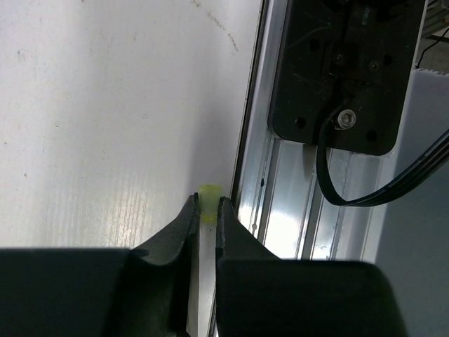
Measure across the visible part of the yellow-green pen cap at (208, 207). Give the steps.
Physical size ≈ 2.2 cm
Edge pixels: (207, 224), (211, 184)
Size in the image = sqrt((211 - 207)^2 + (224 - 184)^2) = 40 px
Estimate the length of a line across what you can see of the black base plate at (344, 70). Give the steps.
Physical size ≈ 7.0 cm
Edge pixels: (279, 57), (407, 79)
Size in the image = sqrt((407 - 279)^2 + (79 - 57)^2) = 130 px
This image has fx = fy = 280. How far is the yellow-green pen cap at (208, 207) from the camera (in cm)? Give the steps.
Depth = focal length * physical size / size in the image = 280 * 2.2 / 40 = 15.4 cm
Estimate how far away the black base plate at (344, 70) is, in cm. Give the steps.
Depth = focal length * physical size / size in the image = 280 * 7.0 / 130 = 15.1 cm
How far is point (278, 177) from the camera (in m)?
0.15
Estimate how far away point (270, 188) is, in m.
0.15
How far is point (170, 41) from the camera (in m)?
0.14
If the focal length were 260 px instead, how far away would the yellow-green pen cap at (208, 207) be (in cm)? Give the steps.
Depth = focal length * physical size / size in the image = 260 * 2.2 / 40 = 14.3 cm
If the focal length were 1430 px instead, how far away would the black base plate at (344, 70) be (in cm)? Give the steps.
Depth = focal length * physical size / size in the image = 1430 * 7.0 / 130 = 77.0 cm
